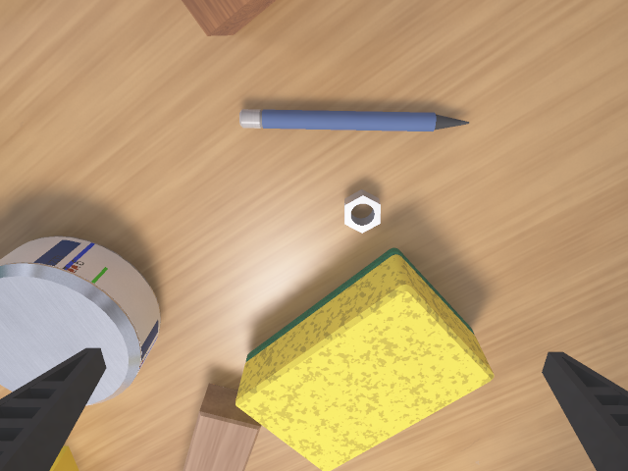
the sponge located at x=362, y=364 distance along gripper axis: 2.9 inches
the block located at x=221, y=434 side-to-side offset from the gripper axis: left 2.2 inches
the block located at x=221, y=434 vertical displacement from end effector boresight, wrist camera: down 5.4 inches
